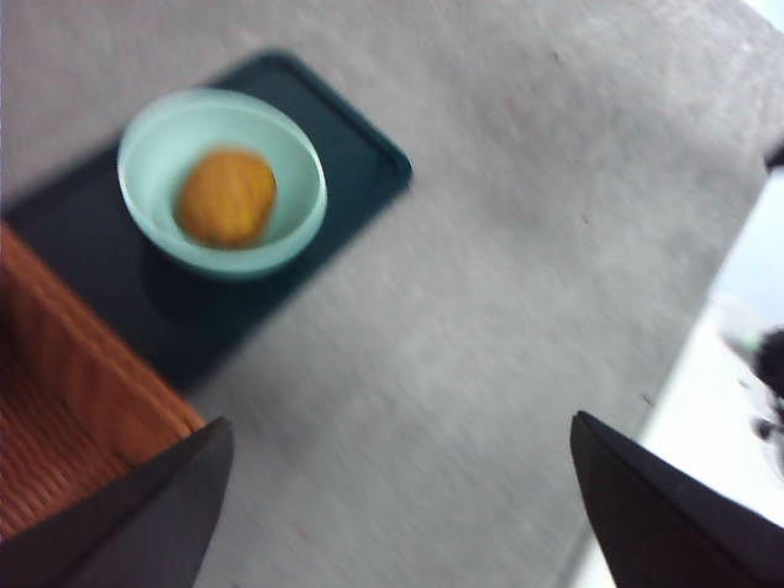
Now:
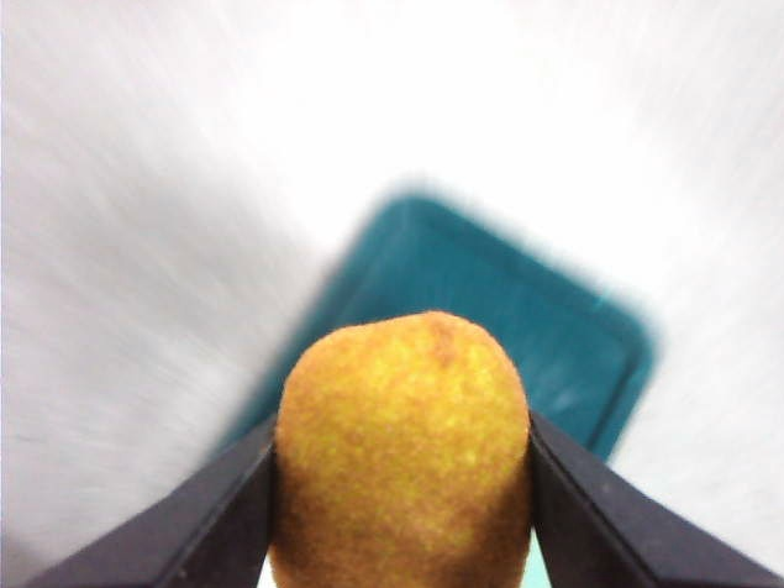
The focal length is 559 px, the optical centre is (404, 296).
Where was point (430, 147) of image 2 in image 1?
[305, 39]
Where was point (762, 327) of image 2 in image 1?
[483, 189]
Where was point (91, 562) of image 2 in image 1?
on the gripper
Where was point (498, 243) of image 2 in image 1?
[334, 100]
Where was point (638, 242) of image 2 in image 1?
[422, 127]
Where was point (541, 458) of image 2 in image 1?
on the gripper
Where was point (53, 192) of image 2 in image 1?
out of view
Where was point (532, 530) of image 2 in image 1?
on the gripper
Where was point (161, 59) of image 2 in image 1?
out of view
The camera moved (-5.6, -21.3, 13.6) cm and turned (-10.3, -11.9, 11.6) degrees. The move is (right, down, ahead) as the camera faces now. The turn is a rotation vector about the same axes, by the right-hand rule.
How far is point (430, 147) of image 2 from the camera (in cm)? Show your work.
In image 1: (305, 39)
Lens distortion: small
Without the rotation = (305, 39) rotated by (10.3, 11.9, -11.6) degrees = (354, -69)
Parallax in y = -69 - 147 = -216 px
Pixels from centre = -69 - 296 = -365 px
Depth = (focal length · move down - pixels from centre · move ahead) / parallax = (559 · (-21.3) - (-365) · 13.6) / (-216) = (-11906.7 - (-4964)) / (-216) = -6942.7 / (-216) = 32.1 cm
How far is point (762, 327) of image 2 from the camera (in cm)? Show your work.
In image 1: (483, 189)
Lens distortion: small
Without the rotation = (483, 189) rotated by (10.3, 11.9, -11.6) degrees = (577, 44)
Parallax in y = 44 - 327 = -283 px
Pixels from centre = 44 - 296 = -252 px
Depth = (focal length · move down - pixels from centre · move ahead) / parallax = (559 · (-21.3) - (-252) · 13.6) / (-283) = (-11906.7 - (-3427.2)) / (-283) = -8479.5 / (-283) = 30.0 cm
